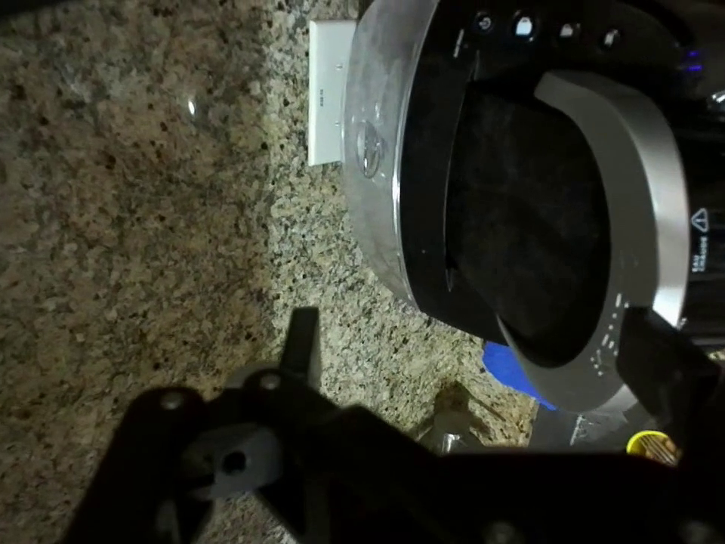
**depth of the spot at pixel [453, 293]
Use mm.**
334 millimeters.

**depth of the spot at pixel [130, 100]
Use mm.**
366 millimeters.

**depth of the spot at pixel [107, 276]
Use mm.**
404 millimeters.

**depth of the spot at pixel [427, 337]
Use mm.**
720 millimeters.

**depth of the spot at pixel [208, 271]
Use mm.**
458 millimeters.

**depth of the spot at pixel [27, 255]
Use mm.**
364 millimeters.

